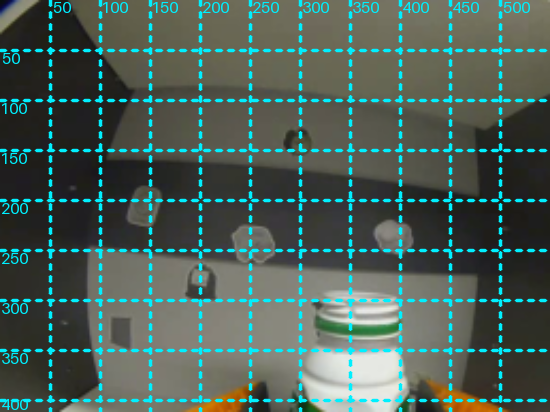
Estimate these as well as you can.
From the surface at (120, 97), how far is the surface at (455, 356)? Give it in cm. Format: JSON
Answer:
{"value_cm": 57.6}
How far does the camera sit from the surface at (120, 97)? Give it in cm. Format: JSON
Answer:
{"value_cm": 32.9}
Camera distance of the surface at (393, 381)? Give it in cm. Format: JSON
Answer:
{"value_cm": 9.5}
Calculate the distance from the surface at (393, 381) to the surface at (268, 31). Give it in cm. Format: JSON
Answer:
{"value_cm": 31.5}
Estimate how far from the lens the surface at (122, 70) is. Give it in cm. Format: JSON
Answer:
{"value_cm": 30.8}
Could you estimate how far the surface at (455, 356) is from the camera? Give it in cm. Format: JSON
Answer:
{"value_cm": 28.9}
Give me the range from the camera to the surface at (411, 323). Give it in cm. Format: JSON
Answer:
{"value_cm": 29.7}
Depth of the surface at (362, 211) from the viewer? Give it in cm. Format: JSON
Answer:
{"value_cm": 31.9}
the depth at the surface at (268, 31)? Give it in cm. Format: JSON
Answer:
{"value_cm": 24.4}
